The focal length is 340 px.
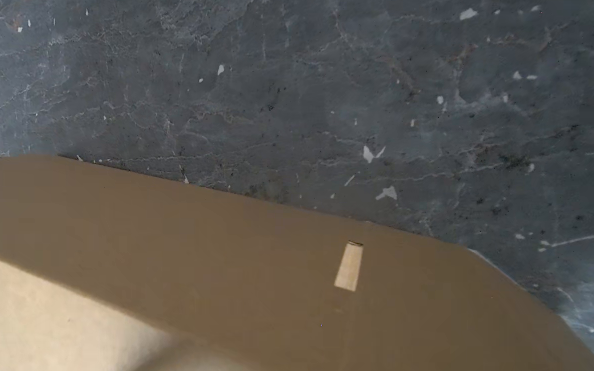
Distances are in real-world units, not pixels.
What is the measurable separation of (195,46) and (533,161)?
205mm

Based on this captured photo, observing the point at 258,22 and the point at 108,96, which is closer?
the point at 258,22

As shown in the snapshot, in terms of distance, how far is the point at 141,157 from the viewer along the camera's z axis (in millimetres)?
256

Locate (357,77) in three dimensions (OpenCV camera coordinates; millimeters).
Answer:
(31, -57, 221)

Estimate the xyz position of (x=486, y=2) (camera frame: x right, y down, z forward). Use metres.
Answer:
(0.087, -0.081, 0.207)

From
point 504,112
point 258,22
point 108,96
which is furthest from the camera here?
point 108,96

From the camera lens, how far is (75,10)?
0.848ft

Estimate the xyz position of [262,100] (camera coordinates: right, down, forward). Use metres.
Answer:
(-0.025, -0.052, 0.233)

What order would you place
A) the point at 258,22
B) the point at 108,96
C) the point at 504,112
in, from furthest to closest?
the point at 108,96 > the point at 258,22 > the point at 504,112

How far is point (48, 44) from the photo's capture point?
0.27 m

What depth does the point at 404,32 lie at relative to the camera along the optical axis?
215 mm

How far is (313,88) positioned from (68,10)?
215mm

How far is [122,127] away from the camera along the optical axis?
0.845 ft

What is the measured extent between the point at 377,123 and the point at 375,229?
0.06 meters

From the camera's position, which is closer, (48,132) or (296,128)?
(296,128)

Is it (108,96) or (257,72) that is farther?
(108,96)

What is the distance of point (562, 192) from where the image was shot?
0.21 meters

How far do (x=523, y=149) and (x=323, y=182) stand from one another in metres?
0.10

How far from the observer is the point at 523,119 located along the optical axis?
0.21 m

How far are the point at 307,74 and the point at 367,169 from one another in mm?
65

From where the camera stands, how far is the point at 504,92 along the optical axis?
208 millimetres

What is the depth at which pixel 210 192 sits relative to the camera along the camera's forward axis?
23.5 centimetres

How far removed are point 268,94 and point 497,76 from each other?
119 mm
